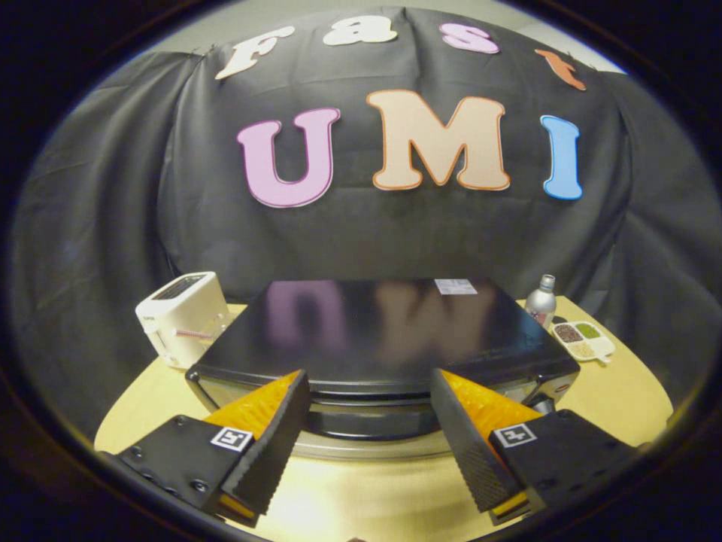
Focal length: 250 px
the point at <559, 175> observed depth ... 47.7 centimeters.
further back: the point at <547, 313> or the point at <193, 266> ... The point at <193, 266>.
depth of the point at <355, 189> ... 57.2 centimeters.
the point at <563, 224> depth (from camera) ... 53.6 centimeters.
Distance (the point at <559, 175>, the point at <563, 224>) ... 17.1 centimeters.
depth reading for the point at <207, 143> ... 54.3 centimeters.
the point at <295, 382> depth ... 12.3 centimeters.
